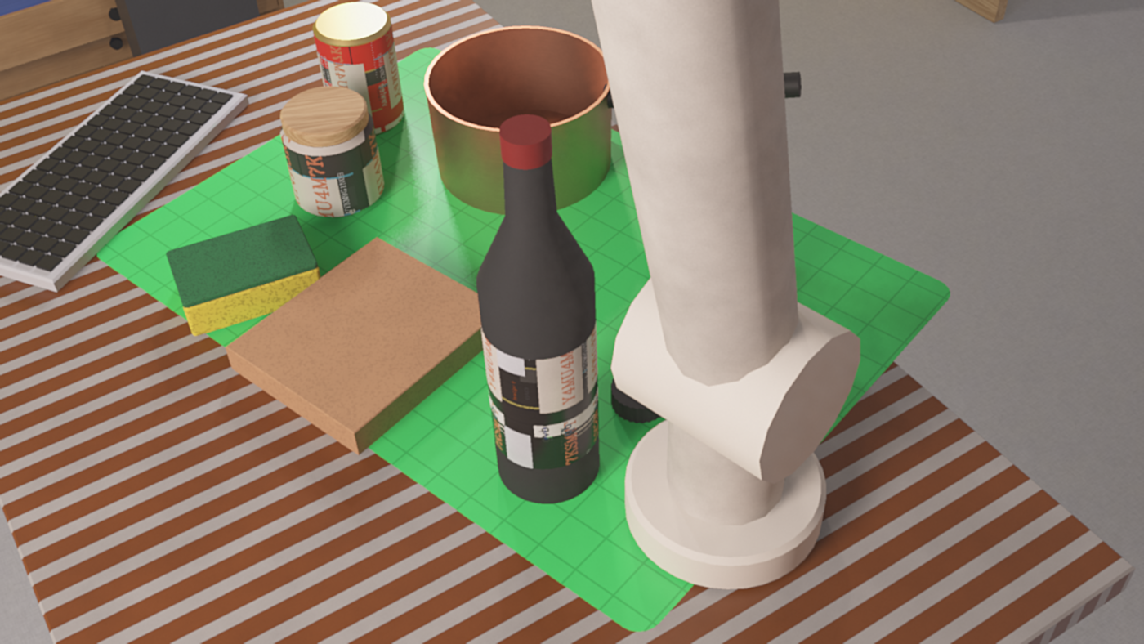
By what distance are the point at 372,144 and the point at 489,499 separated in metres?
0.38

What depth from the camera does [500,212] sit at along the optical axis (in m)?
1.13

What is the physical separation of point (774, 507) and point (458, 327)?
0.30 metres

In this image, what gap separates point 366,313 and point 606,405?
0.21 meters

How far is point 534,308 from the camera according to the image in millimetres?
762

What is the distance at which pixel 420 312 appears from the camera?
39.50 inches

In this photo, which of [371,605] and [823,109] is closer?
[371,605]

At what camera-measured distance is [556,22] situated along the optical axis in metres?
3.03

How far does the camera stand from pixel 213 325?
1.03 meters

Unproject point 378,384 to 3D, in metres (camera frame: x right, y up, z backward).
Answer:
(-0.148, -0.048, -0.948)

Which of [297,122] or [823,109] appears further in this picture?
[823,109]

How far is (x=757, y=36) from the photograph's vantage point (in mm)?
531

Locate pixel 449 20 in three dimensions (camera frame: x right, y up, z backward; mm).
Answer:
(-136, 333, -1375)

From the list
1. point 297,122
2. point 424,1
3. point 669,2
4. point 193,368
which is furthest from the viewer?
point 424,1

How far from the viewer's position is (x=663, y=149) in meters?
0.57

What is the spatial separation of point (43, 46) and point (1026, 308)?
1980 millimetres

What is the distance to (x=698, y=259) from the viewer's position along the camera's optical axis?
0.64 m
